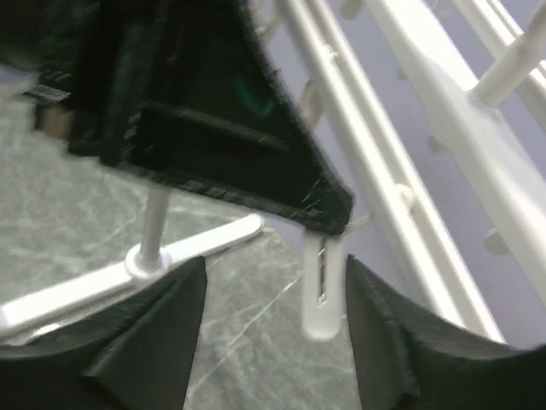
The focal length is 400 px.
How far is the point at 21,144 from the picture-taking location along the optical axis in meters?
0.62

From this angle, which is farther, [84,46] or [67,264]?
[67,264]

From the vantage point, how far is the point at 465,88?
0.17 metres

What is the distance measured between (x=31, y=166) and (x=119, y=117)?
56.3cm

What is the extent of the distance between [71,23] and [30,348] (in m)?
0.09

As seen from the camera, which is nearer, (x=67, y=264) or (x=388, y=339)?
(x=388, y=339)

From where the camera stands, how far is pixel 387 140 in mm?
141

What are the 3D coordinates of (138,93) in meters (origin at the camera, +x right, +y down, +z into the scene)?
(-0.041, -0.034, 0.124)

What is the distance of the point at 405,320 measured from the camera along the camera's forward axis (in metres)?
0.09

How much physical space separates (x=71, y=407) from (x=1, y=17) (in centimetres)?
12.4

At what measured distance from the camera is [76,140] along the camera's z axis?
12.2cm

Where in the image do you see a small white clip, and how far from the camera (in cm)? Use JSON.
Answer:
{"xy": [323, 286], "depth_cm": 14.9}

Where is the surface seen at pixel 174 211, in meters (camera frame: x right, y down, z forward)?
(-0.151, 0.010, 0.625)

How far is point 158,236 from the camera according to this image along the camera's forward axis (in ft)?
1.58

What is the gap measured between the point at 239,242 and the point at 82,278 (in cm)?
22.6

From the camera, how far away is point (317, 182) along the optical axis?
14.4 cm

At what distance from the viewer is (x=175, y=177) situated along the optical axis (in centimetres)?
13.9

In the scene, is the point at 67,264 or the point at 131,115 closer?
the point at 131,115
